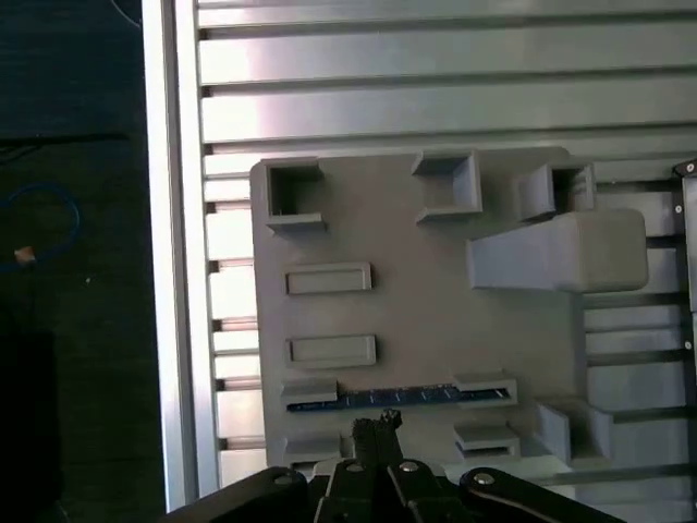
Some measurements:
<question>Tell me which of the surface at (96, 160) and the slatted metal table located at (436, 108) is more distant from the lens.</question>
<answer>the surface at (96, 160)</answer>
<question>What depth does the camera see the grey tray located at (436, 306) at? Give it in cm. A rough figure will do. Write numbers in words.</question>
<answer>thirty centimetres</answer>
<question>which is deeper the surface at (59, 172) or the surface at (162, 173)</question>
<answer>the surface at (59, 172)</answer>
